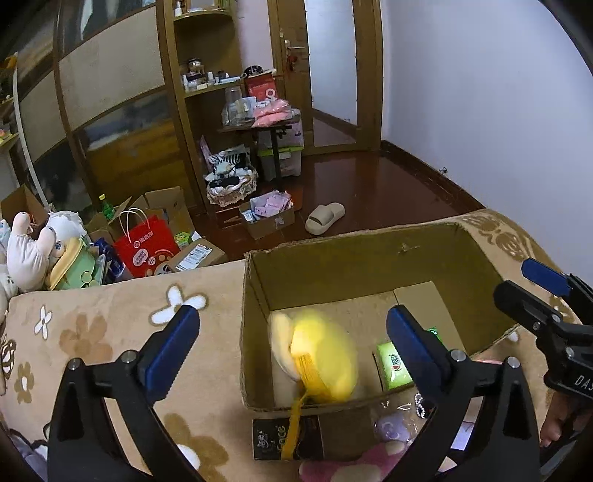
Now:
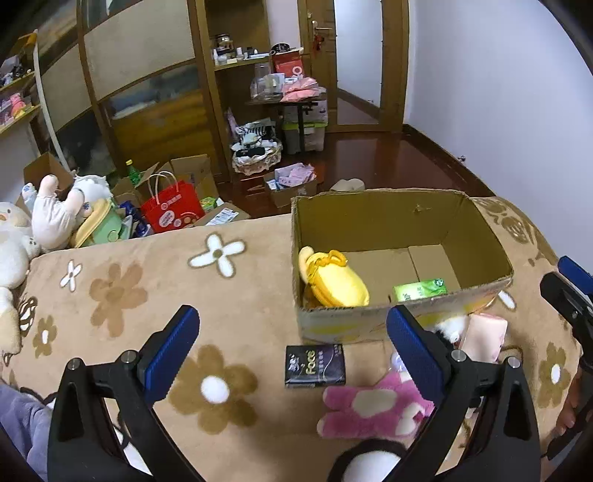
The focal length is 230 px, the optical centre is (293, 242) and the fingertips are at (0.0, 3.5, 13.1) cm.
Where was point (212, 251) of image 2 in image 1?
[173, 306]
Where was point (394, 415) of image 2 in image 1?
out of view
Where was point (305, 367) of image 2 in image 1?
[275, 443]
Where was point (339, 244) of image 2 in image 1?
[311, 297]
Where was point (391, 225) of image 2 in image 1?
[372, 270]
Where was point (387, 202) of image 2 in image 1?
[366, 246]
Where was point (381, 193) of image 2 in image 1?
[357, 238]
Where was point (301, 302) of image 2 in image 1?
[255, 395]
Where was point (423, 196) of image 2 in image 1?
[410, 234]
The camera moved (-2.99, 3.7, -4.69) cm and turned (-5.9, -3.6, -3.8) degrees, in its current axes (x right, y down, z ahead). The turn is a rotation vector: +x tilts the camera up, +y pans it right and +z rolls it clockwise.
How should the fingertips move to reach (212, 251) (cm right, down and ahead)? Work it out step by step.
Match in image 1: (173, 306)
Lens distortion: too large to triangulate
Depth by eye ≈ 36.0 cm
Right of the camera ≈ -13.3 cm
Down from the camera ≈ 1.6 cm
Offset = (right, down, depth) − fingertips = (-13.3, 1.6, 36.0) − (0.0, 3.5, 13.1) = (-13.3, -1.9, 22.9) cm
Would the fingertips close on that exact spot? no
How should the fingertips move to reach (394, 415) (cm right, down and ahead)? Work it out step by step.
Match in image 1: out of view, so can't triangulate
Depth by eye ≈ 14.5 cm
Right of the camera ≈ 9.0 cm
Down from the camera ≈ 15.5 cm
Offset = (right, down, depth) − fingertips = (9.0, 15.5, 14.5) − (0.0, 3.5, 13.1) = (9.0, 12.0, 1.4) cm
Would the fingertips close on that exact spot? no
